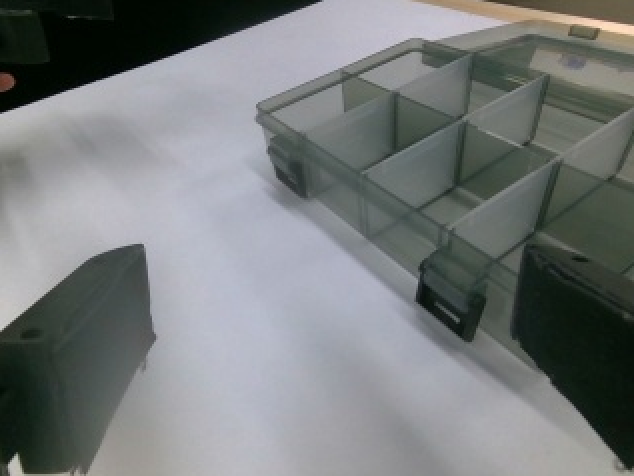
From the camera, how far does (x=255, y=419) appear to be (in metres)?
0.158

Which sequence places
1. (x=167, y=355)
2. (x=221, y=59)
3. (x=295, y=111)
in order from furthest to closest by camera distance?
1. (x=221, y=59)
2. (x=295, y=111)
3. (x=167, y=355)

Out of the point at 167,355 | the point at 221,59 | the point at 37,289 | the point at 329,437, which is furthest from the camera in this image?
the point at 221,59

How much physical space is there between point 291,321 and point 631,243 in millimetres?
137

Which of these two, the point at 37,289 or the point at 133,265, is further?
the point at 37,289

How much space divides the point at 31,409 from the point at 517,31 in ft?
1.403

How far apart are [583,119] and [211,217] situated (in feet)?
0.675

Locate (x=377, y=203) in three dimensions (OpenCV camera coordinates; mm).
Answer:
(25, -15, 187)

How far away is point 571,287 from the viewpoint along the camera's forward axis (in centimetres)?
7.7

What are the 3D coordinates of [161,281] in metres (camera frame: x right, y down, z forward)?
(-0.078, 0.022, 0.214)

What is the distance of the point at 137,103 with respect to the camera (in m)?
0.380

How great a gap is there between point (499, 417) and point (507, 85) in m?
0.194

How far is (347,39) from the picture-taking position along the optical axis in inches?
16.74

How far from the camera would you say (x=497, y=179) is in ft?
0.701

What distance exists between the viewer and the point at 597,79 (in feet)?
1.007

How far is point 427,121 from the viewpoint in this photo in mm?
234

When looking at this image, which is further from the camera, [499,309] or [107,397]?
[499,309]

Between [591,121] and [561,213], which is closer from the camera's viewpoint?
[561,213]

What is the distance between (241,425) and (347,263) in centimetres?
8.7

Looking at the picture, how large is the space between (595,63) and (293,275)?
0.918 ft

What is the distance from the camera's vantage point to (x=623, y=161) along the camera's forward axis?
0.738ft

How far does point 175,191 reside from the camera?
0.271m

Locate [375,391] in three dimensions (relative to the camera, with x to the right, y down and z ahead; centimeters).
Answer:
(2.1, 5.6, 16.1)
